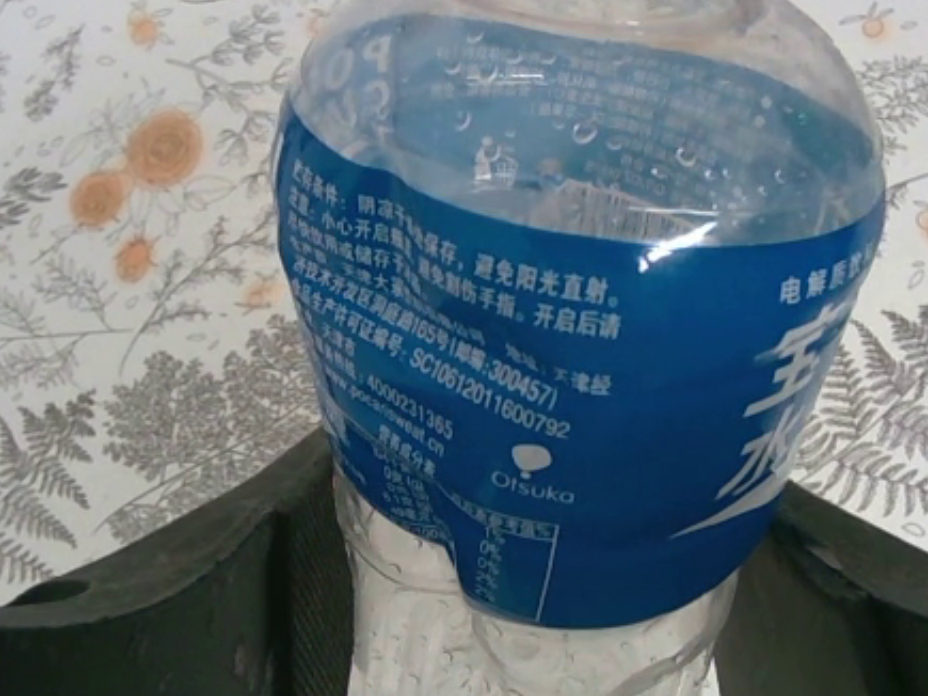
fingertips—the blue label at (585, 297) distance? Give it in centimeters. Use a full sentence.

From the end effector fingertips to the blue label at (585, 297) it is 8.7 centimeters.

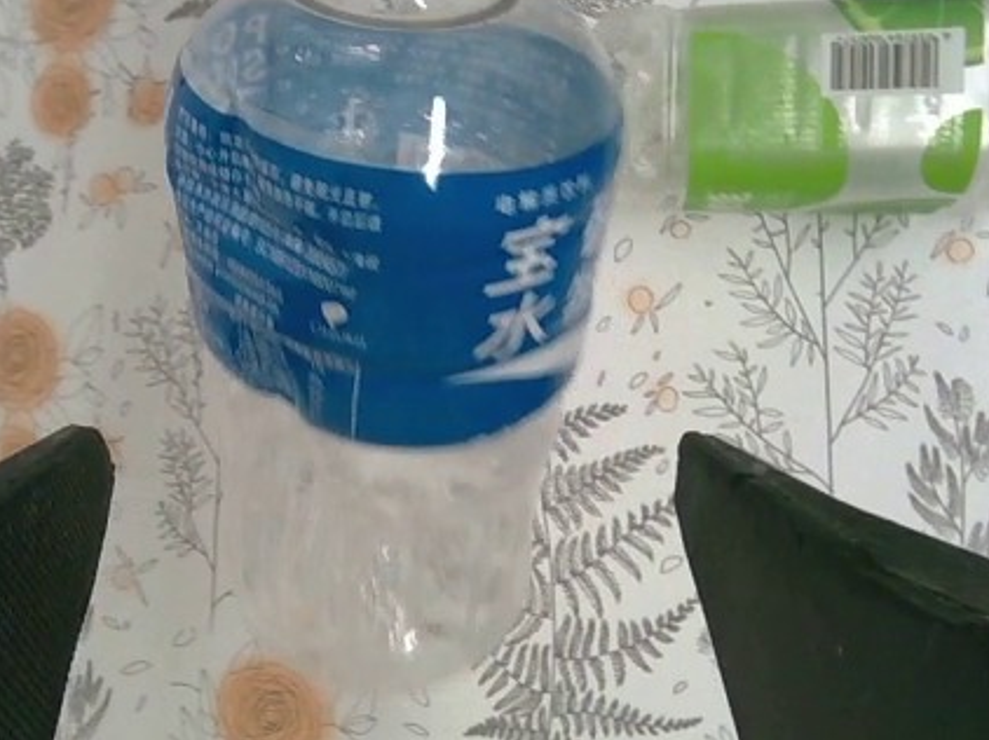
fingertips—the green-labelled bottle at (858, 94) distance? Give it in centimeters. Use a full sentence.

From the end effector fingertips to the green-labelled bottle at (858, 94) it is 17.3 centimeters.

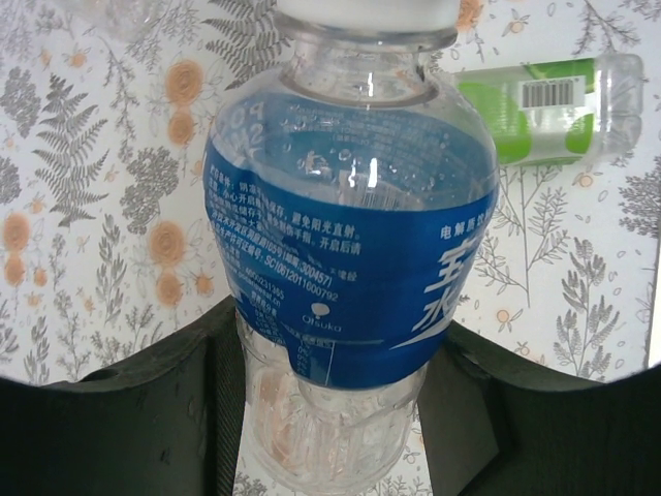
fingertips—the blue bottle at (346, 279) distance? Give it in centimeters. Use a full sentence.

From the end effector fingertips to the blue bottle at (346, 279) it is 8.0 centimeters.

